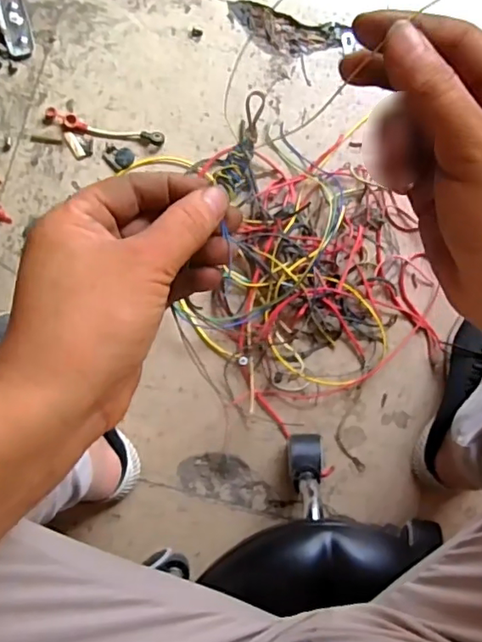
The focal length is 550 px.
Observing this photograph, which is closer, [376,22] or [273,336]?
[376,22]

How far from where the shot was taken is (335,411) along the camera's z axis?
2.247 feet

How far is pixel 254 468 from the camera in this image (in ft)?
2.23

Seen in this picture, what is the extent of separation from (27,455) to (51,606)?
165 millimetres

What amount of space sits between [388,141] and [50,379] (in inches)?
6.98

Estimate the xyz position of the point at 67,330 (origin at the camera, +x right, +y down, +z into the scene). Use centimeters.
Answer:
(-6.4, 0.3, 21.1)

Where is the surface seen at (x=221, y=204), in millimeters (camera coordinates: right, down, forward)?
(-9, -55, 263)

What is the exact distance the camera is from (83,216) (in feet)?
0.80

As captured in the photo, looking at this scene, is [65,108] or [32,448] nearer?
[32,448]

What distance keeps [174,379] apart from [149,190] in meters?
0.44

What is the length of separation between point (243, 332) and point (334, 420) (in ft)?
0.52

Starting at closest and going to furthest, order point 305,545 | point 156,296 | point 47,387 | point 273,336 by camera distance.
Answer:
point 47,387 < point 156,296 < point 305,545 < point 273,336

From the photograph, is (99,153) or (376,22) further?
(99,153)

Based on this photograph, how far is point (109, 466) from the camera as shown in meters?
0.64

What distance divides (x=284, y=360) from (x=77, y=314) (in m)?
0.46

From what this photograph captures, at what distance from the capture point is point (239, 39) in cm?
68.9

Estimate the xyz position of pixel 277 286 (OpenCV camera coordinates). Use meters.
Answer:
(0.045, -0.041, 0.656)

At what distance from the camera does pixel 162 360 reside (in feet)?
2.25

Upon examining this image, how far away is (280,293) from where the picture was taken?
2.143ft

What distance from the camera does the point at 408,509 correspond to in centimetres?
68.9

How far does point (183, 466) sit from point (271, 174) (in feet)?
1.22

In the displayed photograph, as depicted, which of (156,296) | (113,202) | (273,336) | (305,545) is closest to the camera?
(156,296)

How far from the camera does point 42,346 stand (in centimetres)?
20.8
